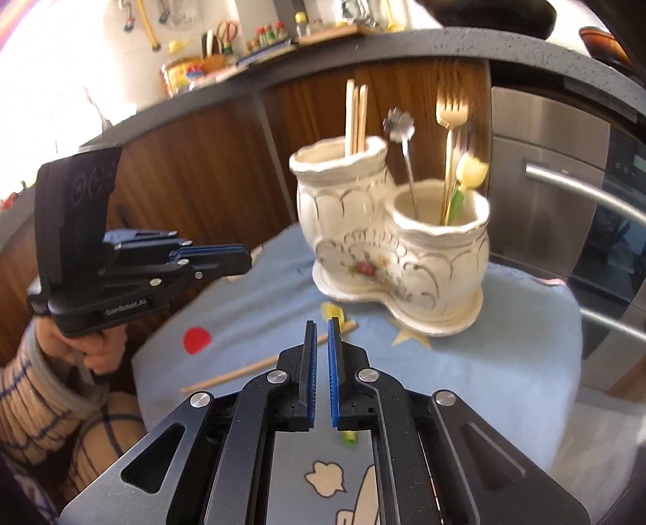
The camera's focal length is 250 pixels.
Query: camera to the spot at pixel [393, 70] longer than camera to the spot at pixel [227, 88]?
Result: No.
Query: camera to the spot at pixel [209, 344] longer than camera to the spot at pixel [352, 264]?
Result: Yes.
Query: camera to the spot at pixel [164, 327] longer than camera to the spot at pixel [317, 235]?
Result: Yes.
